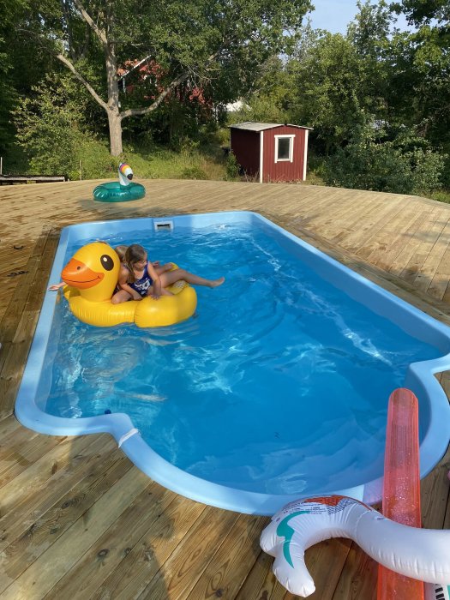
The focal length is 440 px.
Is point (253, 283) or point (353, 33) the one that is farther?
point (353, 33)

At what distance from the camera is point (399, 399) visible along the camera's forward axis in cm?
231

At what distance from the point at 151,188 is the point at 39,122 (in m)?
7.57

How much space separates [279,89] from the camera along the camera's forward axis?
1109 inches

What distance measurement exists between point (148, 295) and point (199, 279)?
0.72 meters

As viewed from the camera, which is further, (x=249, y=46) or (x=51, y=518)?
(x=249, y=46)

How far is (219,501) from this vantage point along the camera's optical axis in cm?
206

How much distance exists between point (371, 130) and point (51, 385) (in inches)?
559

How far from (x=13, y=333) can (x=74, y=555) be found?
2383mm

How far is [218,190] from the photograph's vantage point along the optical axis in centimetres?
978

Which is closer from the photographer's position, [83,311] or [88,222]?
[83,311]

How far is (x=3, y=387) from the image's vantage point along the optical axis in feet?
9.77

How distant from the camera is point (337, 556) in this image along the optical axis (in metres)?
1.79

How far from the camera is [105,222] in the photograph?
724cm

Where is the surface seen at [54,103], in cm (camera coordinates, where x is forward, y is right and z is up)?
(2066, -797, 919)

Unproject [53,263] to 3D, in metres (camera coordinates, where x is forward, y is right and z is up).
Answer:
(5.39, -2.09, 0.44)

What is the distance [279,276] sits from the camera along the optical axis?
593 centimetres

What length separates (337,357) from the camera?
429cm

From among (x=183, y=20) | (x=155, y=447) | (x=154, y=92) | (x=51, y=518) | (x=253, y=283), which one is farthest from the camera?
(x=154, y=92)

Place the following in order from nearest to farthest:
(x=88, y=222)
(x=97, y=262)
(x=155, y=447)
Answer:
(x=155, y=447) < (x=97, y=262) < (x=88, y=222)

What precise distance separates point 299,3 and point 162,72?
6.68 m

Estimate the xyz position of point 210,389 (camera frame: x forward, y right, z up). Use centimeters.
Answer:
(393, -13, -80)

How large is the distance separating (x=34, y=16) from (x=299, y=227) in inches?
694
